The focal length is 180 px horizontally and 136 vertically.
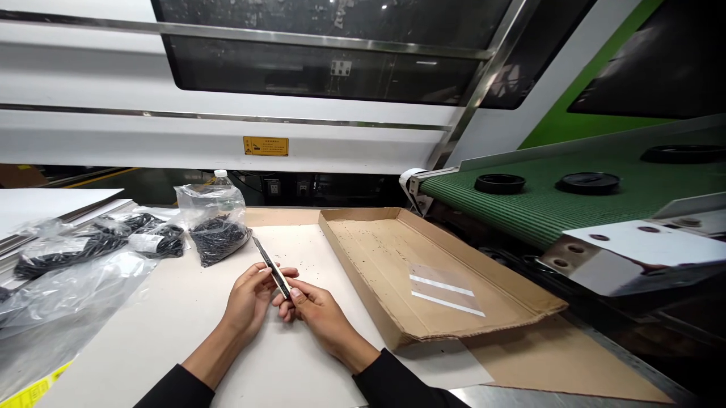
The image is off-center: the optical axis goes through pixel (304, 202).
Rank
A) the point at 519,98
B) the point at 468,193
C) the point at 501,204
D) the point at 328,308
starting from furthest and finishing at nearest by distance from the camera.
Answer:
the point at 519,98 > the point at 468,193 > the point at 501,204 > the point at 328,308

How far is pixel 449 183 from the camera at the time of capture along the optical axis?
1.516 ft

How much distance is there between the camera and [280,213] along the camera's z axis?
68.6 centimetres

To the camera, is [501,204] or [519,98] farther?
[519,98]

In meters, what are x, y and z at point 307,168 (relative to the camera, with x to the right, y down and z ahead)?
(0.011, -0.169, 0.666)

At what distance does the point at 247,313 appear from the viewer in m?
0.256

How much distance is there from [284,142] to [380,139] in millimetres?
321

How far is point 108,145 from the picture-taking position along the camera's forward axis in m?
0.632

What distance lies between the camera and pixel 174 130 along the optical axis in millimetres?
597

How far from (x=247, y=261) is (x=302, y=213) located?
318 mm

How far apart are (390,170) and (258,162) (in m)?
0.509

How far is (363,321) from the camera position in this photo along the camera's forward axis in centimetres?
30.9

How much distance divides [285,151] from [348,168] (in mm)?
246

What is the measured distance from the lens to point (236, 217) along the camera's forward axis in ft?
1.521

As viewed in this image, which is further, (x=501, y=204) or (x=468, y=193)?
(x=468, y=193)

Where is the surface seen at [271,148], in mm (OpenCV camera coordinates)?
(-113, -246, 612)

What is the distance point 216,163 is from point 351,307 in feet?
2.248

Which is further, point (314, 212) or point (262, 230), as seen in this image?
point (314, 212)

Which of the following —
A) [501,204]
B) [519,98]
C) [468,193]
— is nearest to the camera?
[501,204]

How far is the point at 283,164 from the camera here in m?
0.651

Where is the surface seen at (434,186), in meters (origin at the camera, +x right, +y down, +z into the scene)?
(0.353, -0.057, 0.483)

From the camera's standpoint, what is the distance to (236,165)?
2.124ft

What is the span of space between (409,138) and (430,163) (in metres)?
0.155
